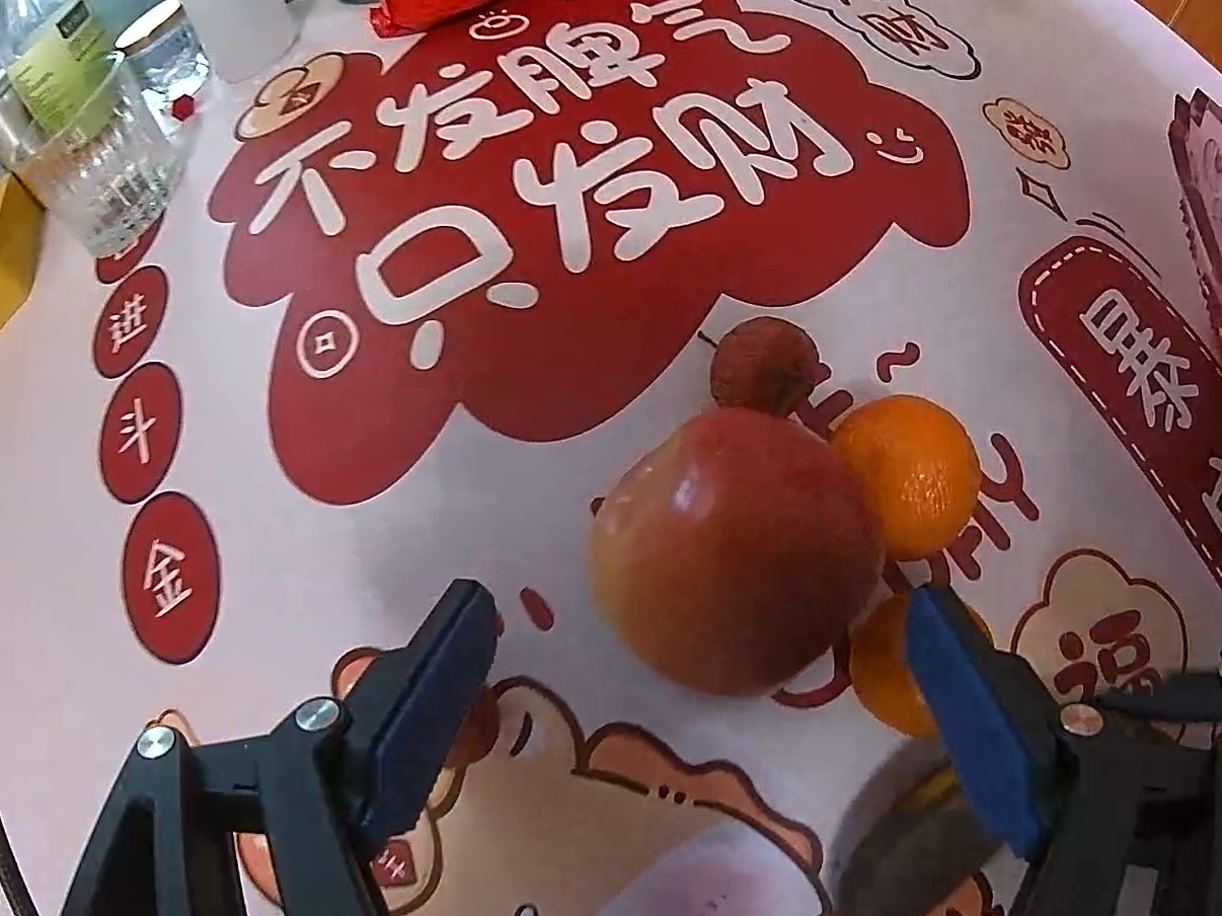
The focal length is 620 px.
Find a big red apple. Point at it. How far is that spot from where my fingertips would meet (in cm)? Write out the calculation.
Where the fingertips would meet: pixel (690, 589), depth ≈ 13.1 cm
Big red apple: pixel (733, 551), depth ≈ 11.9 cm
Ahead = object depth - fingertip depth = 11.9 - 13.1 = -1.2 cm
Right of the fingertips ≈ 0.8 cm
Down from the fingertips ≈ -1.1 cm
Total distance = √(ahead² + right² + down²) = √((-1.2)² + 0.8² + (-1.1)²) = 1.8 cm
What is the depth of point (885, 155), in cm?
24.9
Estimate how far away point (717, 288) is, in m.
0.21
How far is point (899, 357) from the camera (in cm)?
20.6
